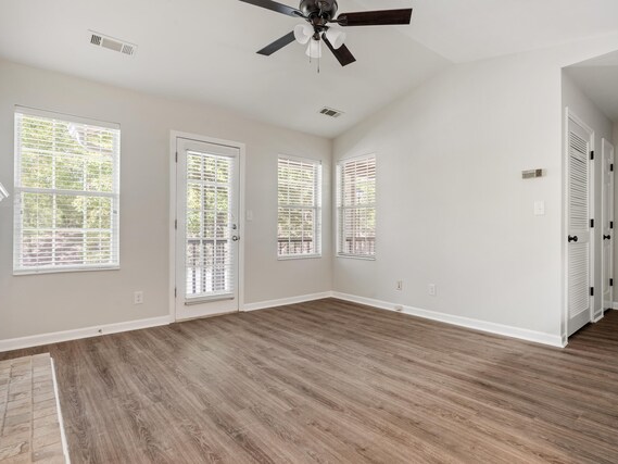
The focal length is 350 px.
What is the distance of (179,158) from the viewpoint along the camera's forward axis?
4.24 metres

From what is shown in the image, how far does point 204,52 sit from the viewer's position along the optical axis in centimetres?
346

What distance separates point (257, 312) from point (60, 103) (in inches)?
124

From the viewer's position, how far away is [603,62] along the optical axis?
3134 millimetres

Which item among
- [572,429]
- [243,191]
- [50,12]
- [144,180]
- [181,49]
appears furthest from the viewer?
[243,191]

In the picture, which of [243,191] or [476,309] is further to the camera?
[243,191]

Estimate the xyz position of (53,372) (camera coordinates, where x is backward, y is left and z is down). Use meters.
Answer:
(-2.61, 1.82, 1.00)

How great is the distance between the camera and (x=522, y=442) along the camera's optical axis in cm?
181

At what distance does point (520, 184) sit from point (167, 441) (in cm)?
371

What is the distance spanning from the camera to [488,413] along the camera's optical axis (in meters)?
2.10

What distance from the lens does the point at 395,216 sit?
15.7 ft

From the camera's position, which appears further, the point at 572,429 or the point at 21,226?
the point at 21,226

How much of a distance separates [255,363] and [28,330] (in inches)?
87.1

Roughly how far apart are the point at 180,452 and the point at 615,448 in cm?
219

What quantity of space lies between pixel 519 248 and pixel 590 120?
1.85 m

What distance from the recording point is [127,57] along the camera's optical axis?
336cm

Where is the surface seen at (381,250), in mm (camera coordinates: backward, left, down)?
(-4982, -1033, 260)

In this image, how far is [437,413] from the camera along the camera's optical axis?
211 cm

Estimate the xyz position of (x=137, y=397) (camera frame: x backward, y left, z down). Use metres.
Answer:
(-2.39, 1.13, 1.09)

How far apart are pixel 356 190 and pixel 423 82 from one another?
5.72 feet

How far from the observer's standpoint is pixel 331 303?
527 centimetres

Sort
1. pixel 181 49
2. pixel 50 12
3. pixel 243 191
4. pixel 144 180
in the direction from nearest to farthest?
pixel 50 12, pixel 181 49, pixel 144 180, pixel 243 191

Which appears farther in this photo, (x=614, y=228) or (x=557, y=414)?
(x=614, y=228)
